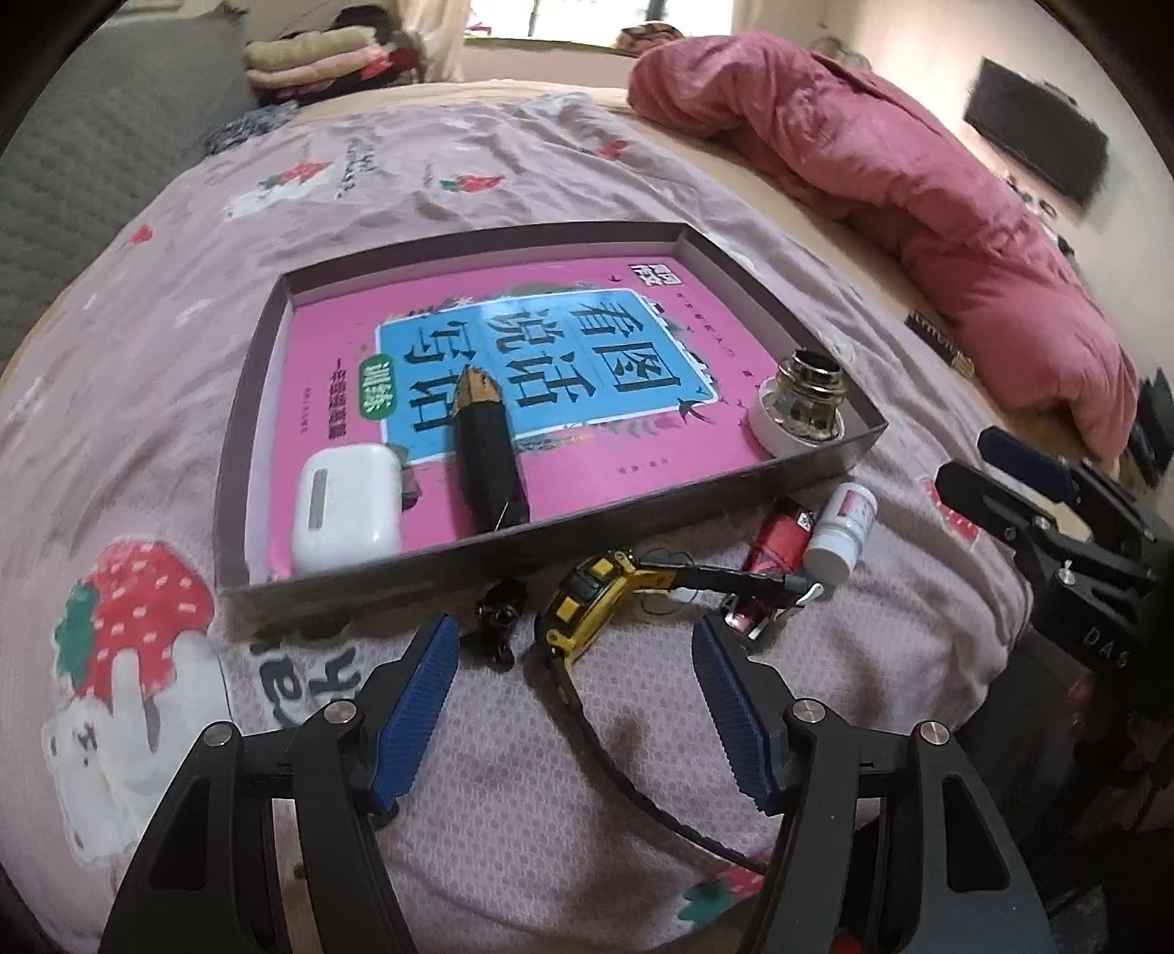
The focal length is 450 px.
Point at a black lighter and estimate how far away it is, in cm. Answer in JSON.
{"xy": [489, 452], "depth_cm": 16.7}
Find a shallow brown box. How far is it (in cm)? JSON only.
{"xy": [243, 412], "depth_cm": 16.4}
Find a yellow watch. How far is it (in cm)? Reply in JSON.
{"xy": [595, 595], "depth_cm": 14.5}
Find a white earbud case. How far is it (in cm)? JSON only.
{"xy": [345, 511], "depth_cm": 14.8}
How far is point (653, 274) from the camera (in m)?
0.300
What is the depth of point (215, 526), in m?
0.126
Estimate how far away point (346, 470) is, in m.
0.157
